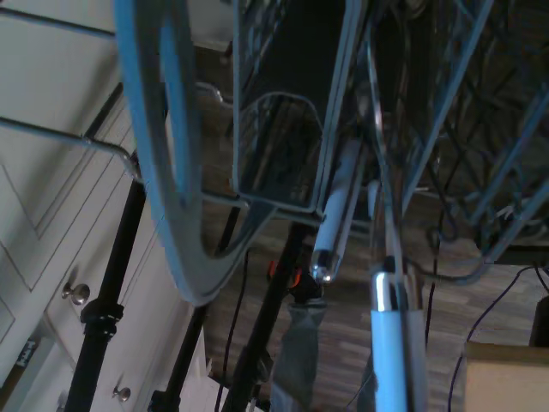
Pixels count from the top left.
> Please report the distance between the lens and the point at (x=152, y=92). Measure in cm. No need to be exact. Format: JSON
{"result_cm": 12}
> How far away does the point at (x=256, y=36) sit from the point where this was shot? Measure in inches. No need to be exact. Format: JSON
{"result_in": 9}
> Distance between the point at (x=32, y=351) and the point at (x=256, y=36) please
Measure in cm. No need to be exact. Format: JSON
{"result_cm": 66}
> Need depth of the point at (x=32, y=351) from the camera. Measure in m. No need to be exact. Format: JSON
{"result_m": 0.72}
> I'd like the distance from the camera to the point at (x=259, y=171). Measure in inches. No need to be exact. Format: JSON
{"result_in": 11}
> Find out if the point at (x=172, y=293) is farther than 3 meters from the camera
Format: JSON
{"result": false}
